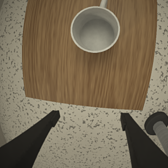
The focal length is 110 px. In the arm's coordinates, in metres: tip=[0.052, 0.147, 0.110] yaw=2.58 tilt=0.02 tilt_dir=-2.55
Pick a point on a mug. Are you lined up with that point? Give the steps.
Mug: at (95, 28)
Spot straight below the gripper: (97, 75)
Error right in the picture ~ -0.005 m
Error up in the picture ~ 0.119 m
Picture right, in the arm's axes = (cos(yaw), sin(yaw)) = (cos(2.58), sin(2.58)) = (-0.846, 0.533)
Picture up, in the arm's axes = (-sin(yaw), cos(yaw)) = (-0.533, -0.846)
Move = error right * picture right + error up * picture up = -0.005 * (-0.846, 0.533) + 0.119 * (-0.533, -0.846) = (-0.059, -0.103) m
New position = tip + move = (0.052, 0.147) + (-0.059, -0.103) = (-0.007, 0.044) m
Distance to move = sqrt((-0.059)**2 + (-0.103)**2) = 0.119 m
Lined up (within 0.02 m)? 0.119 >= 0.02, so no
